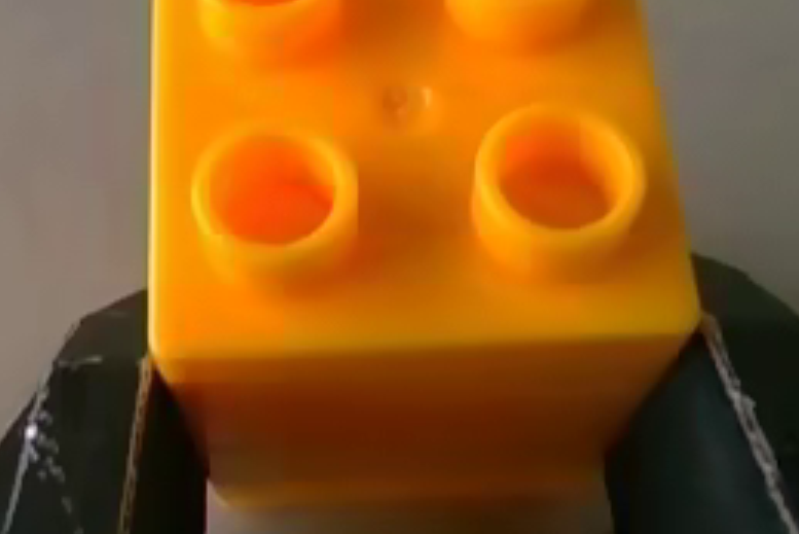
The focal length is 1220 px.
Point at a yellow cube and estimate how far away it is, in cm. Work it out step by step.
Pixel: (424, 279)
Edges: (154, 213), (674, 181)
Apparent span = sqrt((674 - 154)^2 + (213 - 181)^2) = 521 px
Real span: about 3.3 cm
Distance from the camera = focal length * real span / apparent span = 1220 * 3.3 / 521 = 7.7 cm
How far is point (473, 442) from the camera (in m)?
0.085
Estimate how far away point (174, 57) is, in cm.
8.4
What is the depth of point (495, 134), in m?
0.074
